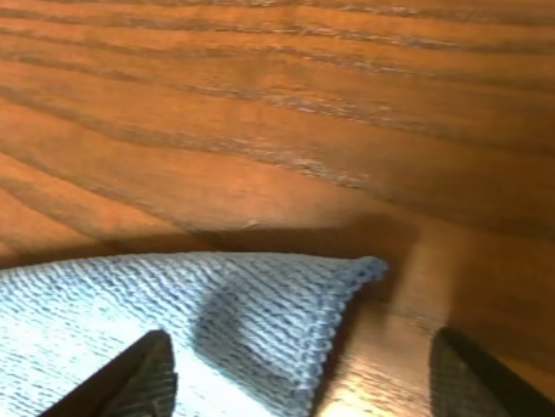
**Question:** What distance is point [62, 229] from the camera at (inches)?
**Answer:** 5.9 in, roughly.

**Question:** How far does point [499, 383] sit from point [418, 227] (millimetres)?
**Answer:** Estimated: 39 mm.

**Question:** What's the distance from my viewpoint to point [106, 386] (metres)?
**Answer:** Roughly 0.070 m.

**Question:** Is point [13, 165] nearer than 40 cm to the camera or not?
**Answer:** Yes

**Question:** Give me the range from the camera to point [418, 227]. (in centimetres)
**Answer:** 10.1 cm, roughly.

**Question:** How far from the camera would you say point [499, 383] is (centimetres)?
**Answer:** Estimated at 7.0 cm.

